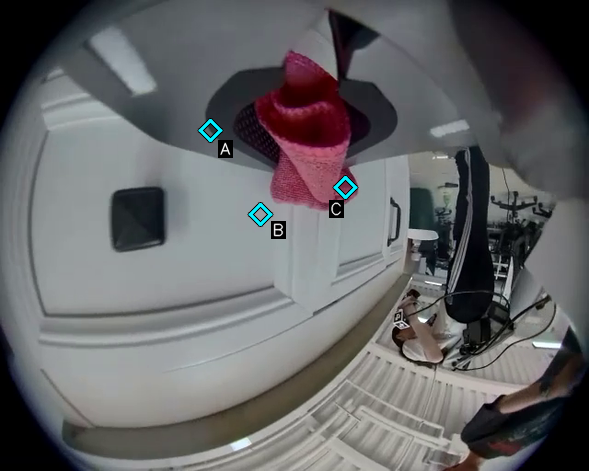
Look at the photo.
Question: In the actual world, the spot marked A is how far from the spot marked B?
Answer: About 6.8 centimeters, straight-line.

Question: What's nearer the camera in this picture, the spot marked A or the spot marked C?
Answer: The spot marked A is nearer.

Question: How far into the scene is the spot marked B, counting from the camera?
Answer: Roughly 10.8 centimeters from the viewpoint.

